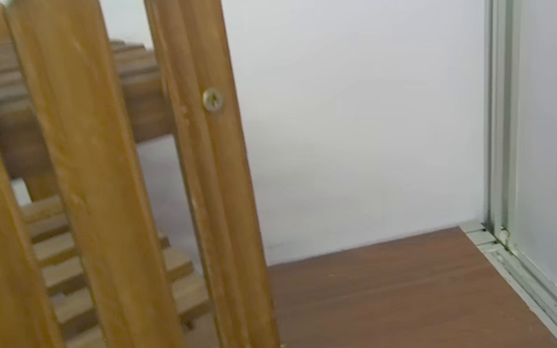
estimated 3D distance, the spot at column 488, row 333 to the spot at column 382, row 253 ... 15.9cm
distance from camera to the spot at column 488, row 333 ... 41.1cm
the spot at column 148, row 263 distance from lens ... 17.0cm
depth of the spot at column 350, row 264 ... 54.3cm
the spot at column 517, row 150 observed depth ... 52.5cm
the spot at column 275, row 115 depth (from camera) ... 53.2cm
